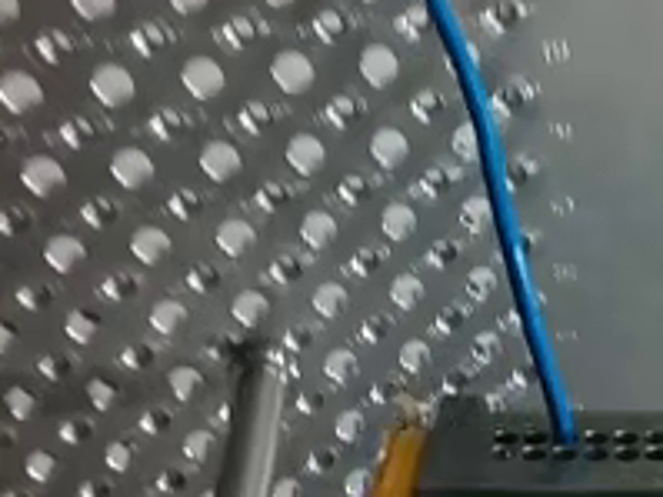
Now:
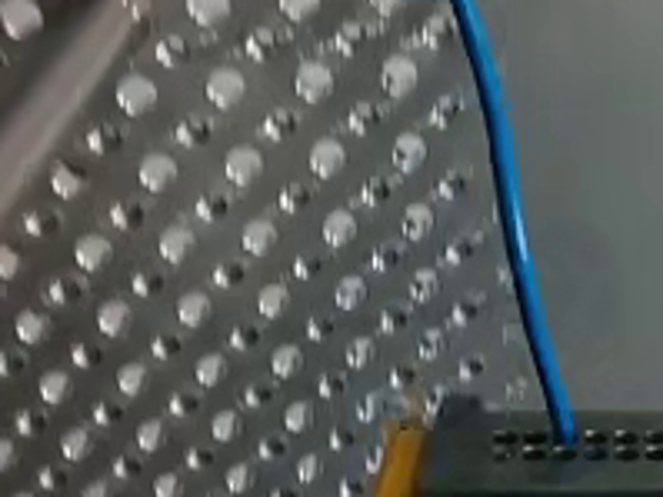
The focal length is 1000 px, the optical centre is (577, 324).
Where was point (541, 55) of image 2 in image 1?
[606, 393]
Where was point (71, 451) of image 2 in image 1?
out of view
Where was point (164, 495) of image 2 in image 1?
out of view
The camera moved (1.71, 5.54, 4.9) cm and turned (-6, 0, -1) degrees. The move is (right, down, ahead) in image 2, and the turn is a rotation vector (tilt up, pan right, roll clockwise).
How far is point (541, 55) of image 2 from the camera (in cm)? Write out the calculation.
Match in image 1: (606, 393)
Lens distortion: small
Without the rotation = (606, 393) rotated by (6, 0, 1) degrees = (606, 289)
Disparity in y = 289 - 55 = 234 px
Pixels from centre = 289 - 324 = -35 px
Depth = (focal length * move down - pixels from centre * move ahead) / disparity = (1000 * 5.54 - (-35) * 4.9) / 234 = (5540 - (-171.5)) / 234 = 5711.5 / 234 = 24.4 cm
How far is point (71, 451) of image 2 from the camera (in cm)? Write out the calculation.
Match in image 1: out of view, so can't triangulate
Depth ~ 28.3 cm
